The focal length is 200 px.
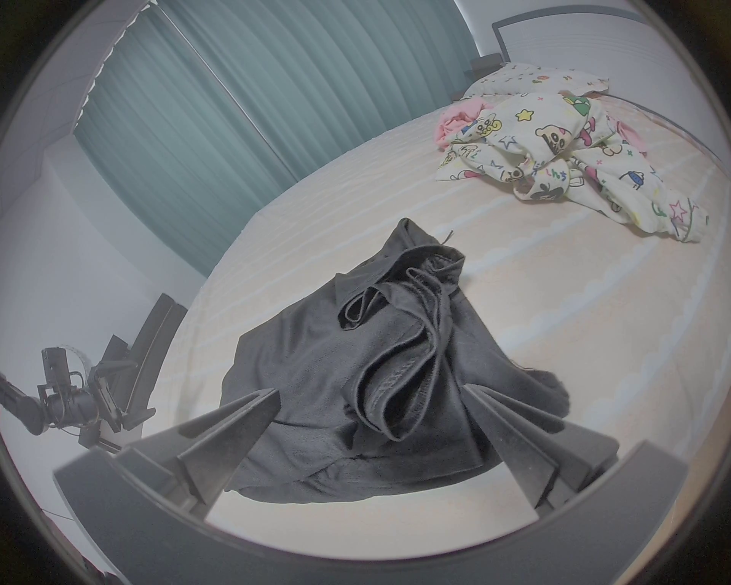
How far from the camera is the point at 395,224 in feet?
0.916

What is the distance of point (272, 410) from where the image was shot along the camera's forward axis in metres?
0.080

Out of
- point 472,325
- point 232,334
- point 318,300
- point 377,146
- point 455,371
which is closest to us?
point 455,371

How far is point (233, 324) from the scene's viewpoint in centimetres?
34.8

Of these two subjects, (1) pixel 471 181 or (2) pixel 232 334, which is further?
(2) pixel 232 334

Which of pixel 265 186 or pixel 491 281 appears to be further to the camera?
pixel 265 186

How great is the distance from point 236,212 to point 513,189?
77.91 inches

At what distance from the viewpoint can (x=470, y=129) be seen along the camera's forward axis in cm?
22.7

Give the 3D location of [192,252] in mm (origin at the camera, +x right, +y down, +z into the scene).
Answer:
(-1914, -444, 1718)

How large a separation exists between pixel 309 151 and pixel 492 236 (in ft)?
5.085

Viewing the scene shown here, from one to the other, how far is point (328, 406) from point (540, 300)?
0.610 feet

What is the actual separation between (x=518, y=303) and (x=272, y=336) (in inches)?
9.40

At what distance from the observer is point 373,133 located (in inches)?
46.88

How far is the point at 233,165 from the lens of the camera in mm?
1219

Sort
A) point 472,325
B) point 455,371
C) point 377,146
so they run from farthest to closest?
point 377,146
point 472,325
point 455,371

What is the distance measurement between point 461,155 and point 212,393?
0.555 m

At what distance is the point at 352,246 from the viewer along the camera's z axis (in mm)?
297

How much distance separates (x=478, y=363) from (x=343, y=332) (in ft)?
0.337

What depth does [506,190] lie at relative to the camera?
21.1cm

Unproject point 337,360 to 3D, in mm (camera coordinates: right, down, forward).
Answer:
(-22, 53, 151)

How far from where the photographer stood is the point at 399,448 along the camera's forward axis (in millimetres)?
100

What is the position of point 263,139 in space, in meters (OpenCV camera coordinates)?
(-0.750, -1.122, 1.120)

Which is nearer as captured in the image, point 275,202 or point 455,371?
point 455,371
